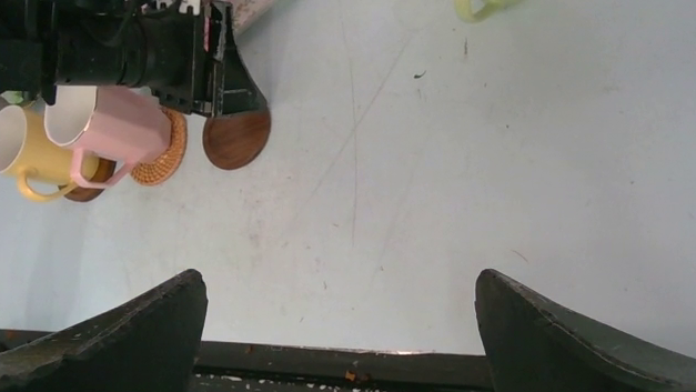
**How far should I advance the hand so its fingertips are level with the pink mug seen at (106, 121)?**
The pink mug seen at (106, 121) is 29.9cm ahead.

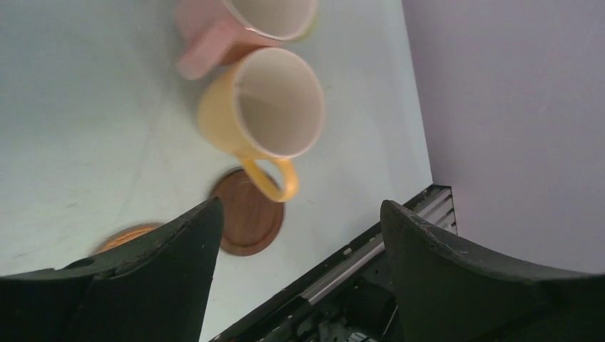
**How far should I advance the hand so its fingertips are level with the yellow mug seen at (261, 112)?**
The yellow mug seen at (261, 112) is 14.9cm ahead.

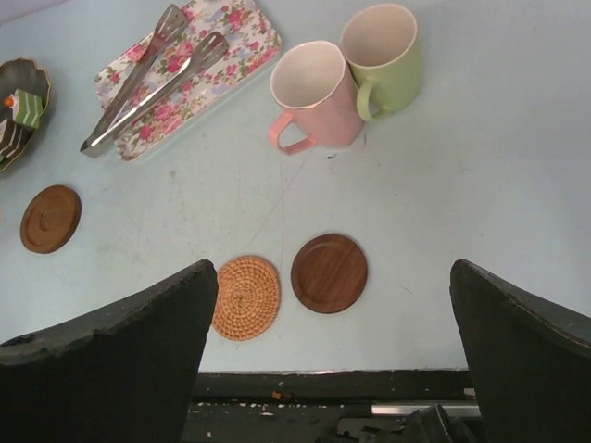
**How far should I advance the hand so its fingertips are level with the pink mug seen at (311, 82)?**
The pink mug seen at (311, 82) is 31.9cm ahead.

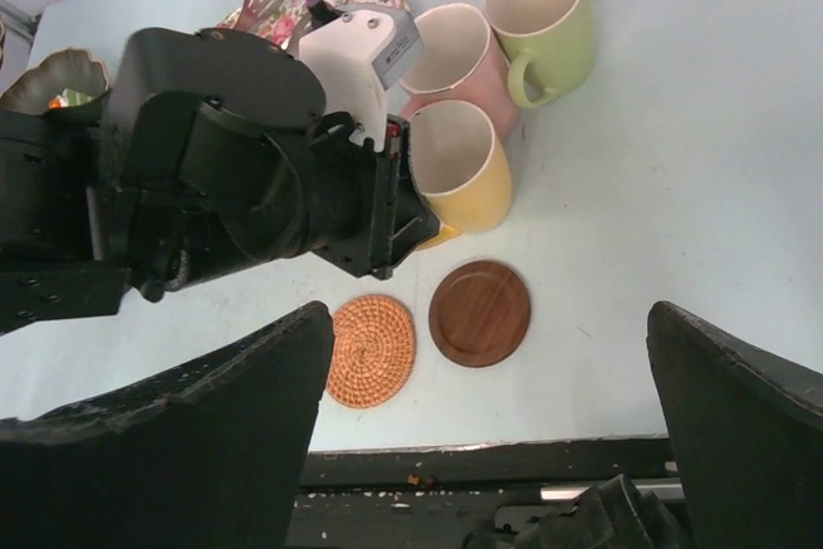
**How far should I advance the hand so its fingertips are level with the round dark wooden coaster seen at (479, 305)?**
The round dark wooden coaster seen at (479, 305) is 17.2cm ahead.

